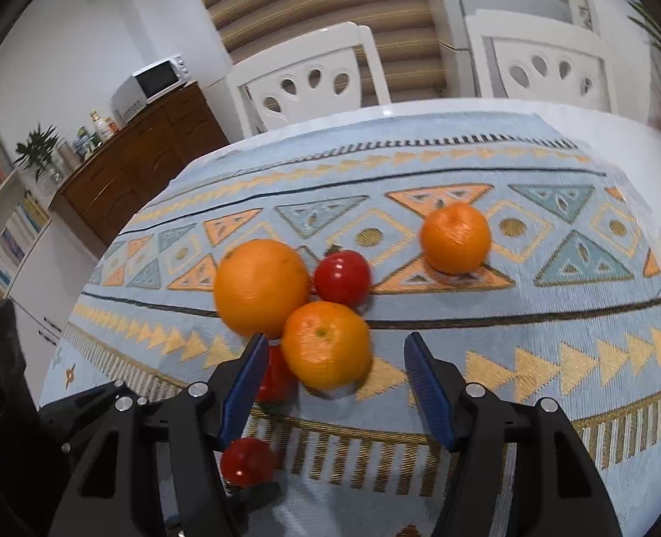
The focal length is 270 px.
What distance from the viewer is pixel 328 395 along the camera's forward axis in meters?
0.130

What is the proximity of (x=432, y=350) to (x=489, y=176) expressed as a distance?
0.149 m

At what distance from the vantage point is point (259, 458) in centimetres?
10.1

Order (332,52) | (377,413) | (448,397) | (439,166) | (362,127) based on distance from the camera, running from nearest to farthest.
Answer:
(448,397) < (377,413) < (439,166) < (362,127) < (332,52)

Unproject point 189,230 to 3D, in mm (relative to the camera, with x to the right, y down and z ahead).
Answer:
(-168, -45, 289)

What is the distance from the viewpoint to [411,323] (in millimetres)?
141

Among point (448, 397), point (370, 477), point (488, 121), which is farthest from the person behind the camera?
point (488, 121)

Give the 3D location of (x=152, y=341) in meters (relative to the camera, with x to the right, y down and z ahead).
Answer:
(-0.161, 0.065, 0.199)

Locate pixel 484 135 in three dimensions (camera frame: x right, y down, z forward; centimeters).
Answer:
(16.5, -14.4, 23.1)

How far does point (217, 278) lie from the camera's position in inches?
5.66

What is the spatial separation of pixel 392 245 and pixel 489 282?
0.069m

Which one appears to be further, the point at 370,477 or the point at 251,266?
the point at 251,266

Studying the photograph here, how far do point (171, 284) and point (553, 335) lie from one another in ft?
1.012

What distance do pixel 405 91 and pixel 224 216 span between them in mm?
1568

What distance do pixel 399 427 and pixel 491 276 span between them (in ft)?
0.320

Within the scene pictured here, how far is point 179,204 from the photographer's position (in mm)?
351

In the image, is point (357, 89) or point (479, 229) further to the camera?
point (357, 89)

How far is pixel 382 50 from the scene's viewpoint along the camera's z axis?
45.90 inches

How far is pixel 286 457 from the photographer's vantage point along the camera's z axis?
114 millimetres

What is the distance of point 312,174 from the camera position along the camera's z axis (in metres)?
0.262

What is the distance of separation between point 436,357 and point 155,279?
283 mm

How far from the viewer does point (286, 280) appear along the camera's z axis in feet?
0.453

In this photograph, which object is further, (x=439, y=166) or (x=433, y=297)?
(x=439, y=166)
